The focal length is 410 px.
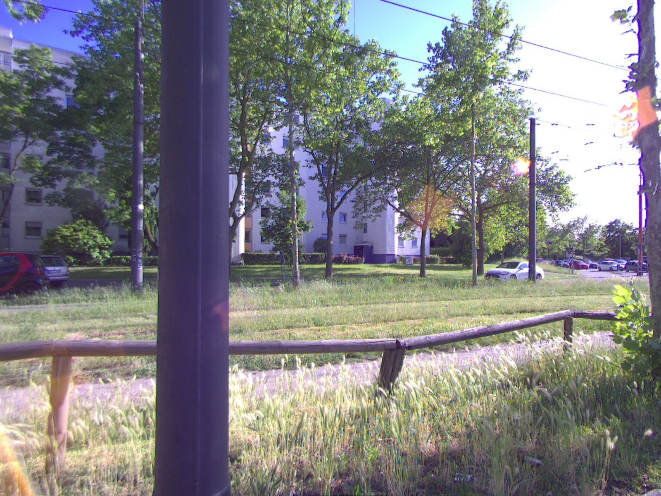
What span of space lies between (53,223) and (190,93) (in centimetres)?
4242

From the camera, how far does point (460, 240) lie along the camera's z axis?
47.6 metres

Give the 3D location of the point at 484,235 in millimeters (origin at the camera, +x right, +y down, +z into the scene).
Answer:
(16074, -1191, 41414)

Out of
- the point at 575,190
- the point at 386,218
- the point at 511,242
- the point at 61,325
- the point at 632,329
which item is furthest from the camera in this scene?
the point at 511,242

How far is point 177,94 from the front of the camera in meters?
1.84

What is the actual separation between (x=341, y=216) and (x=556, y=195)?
2924 centimetres

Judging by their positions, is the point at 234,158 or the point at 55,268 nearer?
the point at 55,268

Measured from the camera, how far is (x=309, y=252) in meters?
44.7

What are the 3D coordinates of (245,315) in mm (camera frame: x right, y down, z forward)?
(-1667, 1293, 8134)

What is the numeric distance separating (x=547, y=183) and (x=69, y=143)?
32.9 m

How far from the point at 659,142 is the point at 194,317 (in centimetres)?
766

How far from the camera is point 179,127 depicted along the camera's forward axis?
6.08 feet

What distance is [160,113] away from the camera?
1829mm

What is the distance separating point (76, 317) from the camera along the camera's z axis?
874 cm

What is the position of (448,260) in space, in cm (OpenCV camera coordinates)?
(1508, 156, 5107)

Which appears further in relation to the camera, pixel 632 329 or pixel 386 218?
pixel 386 218

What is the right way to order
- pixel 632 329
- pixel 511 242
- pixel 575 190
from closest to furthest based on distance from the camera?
pixel 632 329 → pixel 575 190 → pixel 511 242

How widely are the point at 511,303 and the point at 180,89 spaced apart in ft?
35.9

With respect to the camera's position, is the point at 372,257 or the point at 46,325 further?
the point at 372,257

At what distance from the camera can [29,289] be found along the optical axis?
1183 centimetres

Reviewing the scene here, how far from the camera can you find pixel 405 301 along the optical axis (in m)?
12.0

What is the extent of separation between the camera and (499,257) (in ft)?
177

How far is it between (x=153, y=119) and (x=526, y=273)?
71.4 ft
